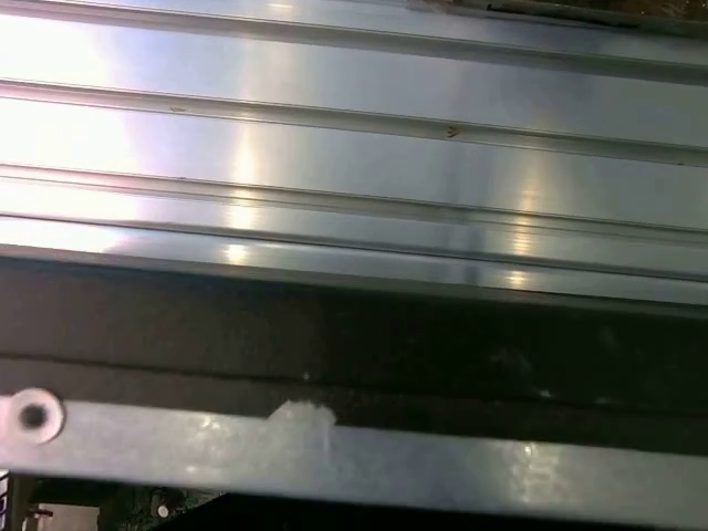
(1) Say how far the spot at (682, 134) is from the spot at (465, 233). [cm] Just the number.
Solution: 11.6
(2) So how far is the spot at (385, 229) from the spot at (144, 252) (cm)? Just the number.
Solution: 12.3
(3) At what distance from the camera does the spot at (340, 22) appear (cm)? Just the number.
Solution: 20.9
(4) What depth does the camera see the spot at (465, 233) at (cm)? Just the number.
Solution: 22.6
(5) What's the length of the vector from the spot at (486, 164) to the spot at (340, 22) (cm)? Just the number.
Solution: 9.8
